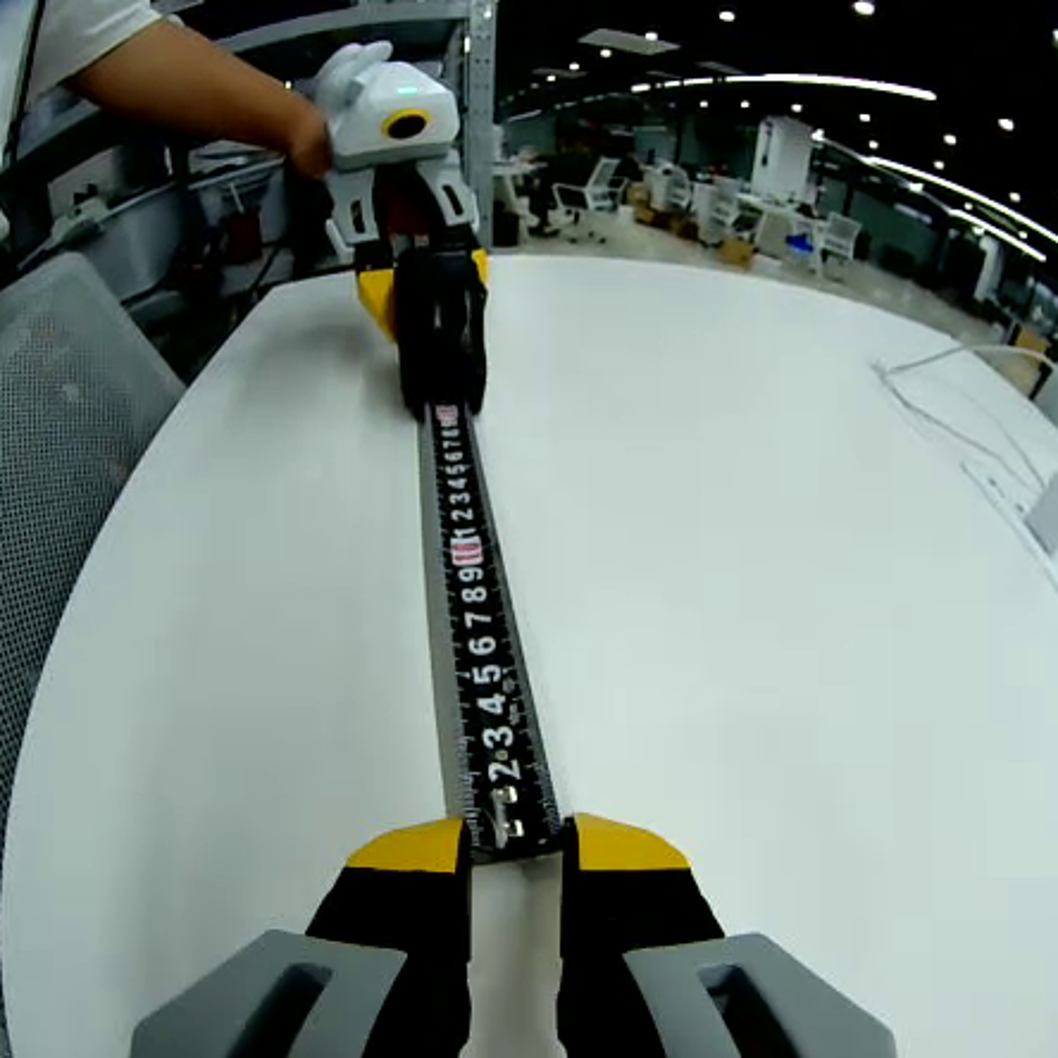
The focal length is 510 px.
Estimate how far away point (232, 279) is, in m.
0.87
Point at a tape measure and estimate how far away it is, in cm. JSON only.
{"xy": [489, 723], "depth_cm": 13.3}
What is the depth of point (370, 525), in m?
0.20
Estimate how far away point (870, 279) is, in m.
3.10
